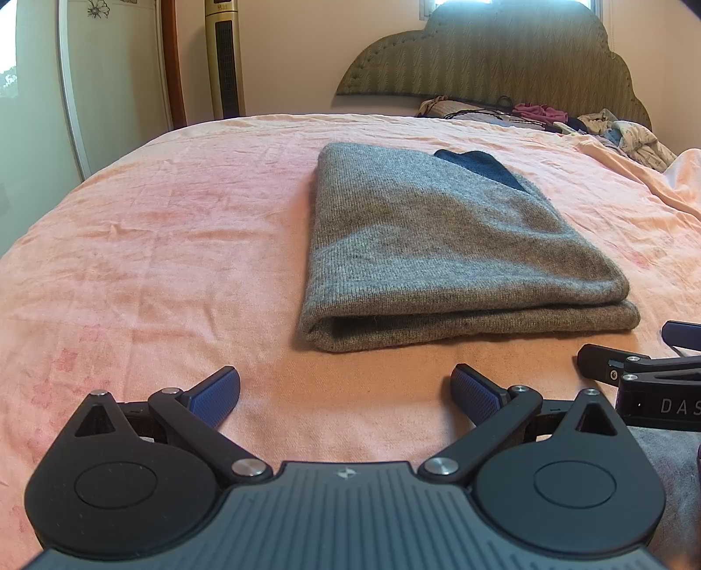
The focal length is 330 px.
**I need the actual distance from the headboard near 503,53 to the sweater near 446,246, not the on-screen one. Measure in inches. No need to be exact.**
60 inches

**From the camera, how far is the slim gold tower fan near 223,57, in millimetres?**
910 millimetres

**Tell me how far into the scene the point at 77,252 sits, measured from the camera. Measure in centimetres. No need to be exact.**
22 centimetres

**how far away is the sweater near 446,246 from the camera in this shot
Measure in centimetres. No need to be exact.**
19 centimetres

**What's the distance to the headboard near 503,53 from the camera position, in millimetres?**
1063 millimetres

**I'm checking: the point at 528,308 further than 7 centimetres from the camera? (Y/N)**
Y

